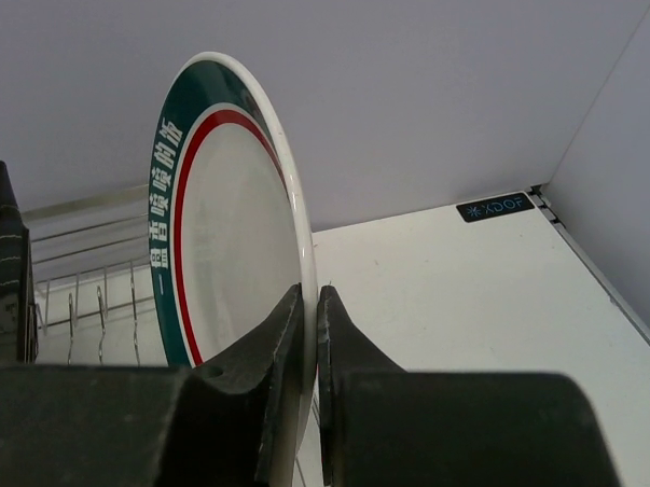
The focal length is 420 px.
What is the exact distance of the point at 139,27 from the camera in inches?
12.82

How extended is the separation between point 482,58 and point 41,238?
0.503m

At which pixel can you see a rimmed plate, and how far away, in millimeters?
[217,232], 242 millimeters

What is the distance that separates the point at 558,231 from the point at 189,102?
0.532m

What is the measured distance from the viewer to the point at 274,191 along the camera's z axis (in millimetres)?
197

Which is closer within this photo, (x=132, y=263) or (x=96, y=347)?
(x=96, y=347)

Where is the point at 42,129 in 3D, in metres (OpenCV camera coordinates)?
(-0.248, -0.100, 0.371)

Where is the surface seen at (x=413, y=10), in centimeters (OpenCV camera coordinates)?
(7.8, -20.6, 37.2)

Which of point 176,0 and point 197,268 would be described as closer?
point 197,268

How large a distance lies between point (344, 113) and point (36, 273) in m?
0.390

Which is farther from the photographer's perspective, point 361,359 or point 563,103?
point 563,103

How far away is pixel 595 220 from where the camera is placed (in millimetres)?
556

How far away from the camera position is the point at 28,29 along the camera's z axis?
1.008 feet

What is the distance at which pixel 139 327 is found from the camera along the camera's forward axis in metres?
0.465

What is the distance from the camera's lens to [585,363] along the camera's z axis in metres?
0.446

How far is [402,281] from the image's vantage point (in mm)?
510

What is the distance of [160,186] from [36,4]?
0.166 meters

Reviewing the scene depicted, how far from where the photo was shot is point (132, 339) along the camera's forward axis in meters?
0.455
